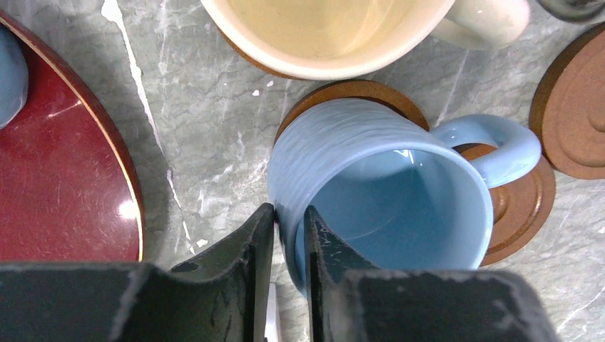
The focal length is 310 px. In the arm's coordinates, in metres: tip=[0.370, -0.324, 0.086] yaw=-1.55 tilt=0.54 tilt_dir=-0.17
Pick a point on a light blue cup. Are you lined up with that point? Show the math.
Light blue cup: pixel (378, 206)
Where the gripper would land: (289, 208)
Offset right in the picture ≈ 0.062 m
Offset up in the picture ≈ -0.023 m
Picture right, in the arm's axes = (cos(yaw), sin(yaw)) = (cos(-1.55), sin(-1.55)) = (0.021, -1.000)
Picture up, in the arm's axes = (-sin(yaw), cos(yaw)) = (1.000, 0.021)
Move = offset right × picture right + offset up × picture up = 0.062 × (0.021, -1.000) + (-0.023) × (1.000, 0.021) = (-0.022, -0.062) m
Goal = tip + move = (0.370, -0.324) + (-0.022, -0.062) = (0.348, -0.386) m
Distance to move = √((-0.022)² + (-0.062)²) = 0.066 m
Lined up (within 0.02 m)? 0.066 ≥ 0.02, so no
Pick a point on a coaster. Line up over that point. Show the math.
Coaster: pixel (520, 206)
Where the gripper would land: (289, 208)
Offset right in the picture ≈ 0.181 m
Offset up in the picture ≈ -0.036 m
Picture right, in the arm's axes = (cos(yaw), sin(yaw)) = (cos(-1.55), sin(-1.55)) = (0.021, -1.000)
Picture up, in the arm's axes = (-sin(yaw), cos(yaw)) = (1.000, 0.021)
Move = offset right × picture right + offset up × picture up = 0.181 × (0.021, -1.000) + (-0.036) × (1.000, 0.021) = (-0.032, -0.182) m
Goal = tip + move = (0.370, -0.324) + (-0.032, -0.182) = (0.338, -0.506) m
Distance to move = √((-0.032)² + (-0.182)²) = 0.185 m
Lined up before moving (within 0.02 m)? 0.185 ≥ 0.02, so no
